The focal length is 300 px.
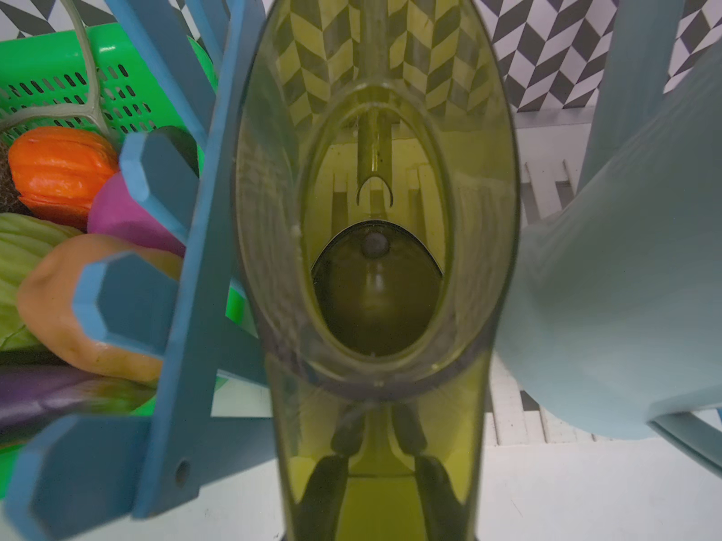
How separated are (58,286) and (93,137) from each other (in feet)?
0.439

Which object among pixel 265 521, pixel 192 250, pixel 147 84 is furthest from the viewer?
pixel 147 84

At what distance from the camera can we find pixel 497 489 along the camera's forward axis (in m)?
0.194

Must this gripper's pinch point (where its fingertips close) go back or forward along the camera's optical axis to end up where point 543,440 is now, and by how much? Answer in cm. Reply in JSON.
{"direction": "forward", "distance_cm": 10.9}

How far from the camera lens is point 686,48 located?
254mm

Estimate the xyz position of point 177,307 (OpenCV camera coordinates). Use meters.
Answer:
(-0.056, 0.011, 0.089)

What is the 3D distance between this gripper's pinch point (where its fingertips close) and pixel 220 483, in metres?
0.154

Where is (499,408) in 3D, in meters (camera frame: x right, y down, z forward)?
(0.095, 0.089, 0.211)

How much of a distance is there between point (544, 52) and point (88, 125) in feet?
1.205

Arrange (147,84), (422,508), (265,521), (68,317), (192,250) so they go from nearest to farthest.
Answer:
(422,508) < (192,250) < (68,317) < (265,521) < (147,84)

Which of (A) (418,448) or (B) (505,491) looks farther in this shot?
(B) (505,491)

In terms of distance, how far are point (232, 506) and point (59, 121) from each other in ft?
0.941

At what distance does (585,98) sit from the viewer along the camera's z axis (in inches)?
11.82

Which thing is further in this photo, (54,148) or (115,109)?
(115,109)

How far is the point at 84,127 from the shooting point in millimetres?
225

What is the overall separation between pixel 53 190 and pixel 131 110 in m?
0.080

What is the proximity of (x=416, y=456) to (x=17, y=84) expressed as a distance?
1.077 ft

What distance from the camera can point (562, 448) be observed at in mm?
202

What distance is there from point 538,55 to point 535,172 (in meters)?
0.089

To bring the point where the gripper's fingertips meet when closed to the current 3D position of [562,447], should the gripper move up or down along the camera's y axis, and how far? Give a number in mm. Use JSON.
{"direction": "down", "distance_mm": 57}

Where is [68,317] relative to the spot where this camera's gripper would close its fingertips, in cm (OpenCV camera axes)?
(-12.5, -3.3, 3.3)

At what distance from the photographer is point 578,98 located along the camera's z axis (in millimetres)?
299

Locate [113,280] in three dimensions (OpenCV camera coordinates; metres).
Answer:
(-0.059, 0.002, 0.069)

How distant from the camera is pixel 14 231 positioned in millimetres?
159

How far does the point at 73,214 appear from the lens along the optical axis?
19.4 centimetres

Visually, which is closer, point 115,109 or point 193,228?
point 193,228

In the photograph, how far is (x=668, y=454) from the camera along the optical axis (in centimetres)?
20.0
